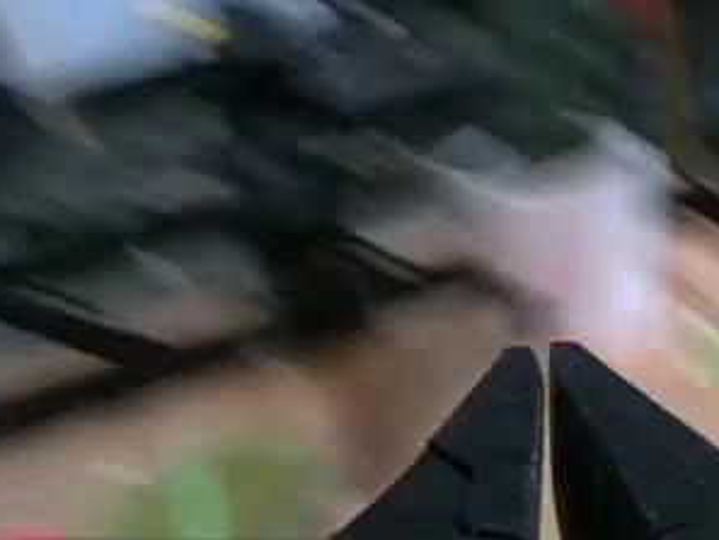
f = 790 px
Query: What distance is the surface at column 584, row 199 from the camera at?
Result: 504mm
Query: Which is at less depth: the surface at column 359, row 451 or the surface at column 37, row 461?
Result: The surface at column 359, row 451
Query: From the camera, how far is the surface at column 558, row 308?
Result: 546mm
